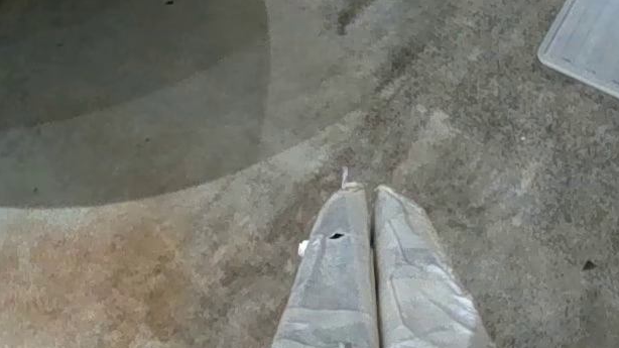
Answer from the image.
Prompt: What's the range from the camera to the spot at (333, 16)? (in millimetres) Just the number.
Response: 848

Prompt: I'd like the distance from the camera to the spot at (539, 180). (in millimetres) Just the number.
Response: 735

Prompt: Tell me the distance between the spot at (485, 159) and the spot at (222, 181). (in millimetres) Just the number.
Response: 301

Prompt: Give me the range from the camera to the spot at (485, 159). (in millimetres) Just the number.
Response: 749

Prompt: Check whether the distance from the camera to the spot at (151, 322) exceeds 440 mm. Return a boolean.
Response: true

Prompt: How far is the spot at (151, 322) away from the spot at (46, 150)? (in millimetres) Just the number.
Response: 253

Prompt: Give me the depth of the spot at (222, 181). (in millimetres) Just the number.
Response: 747

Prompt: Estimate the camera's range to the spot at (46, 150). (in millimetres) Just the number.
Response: 773

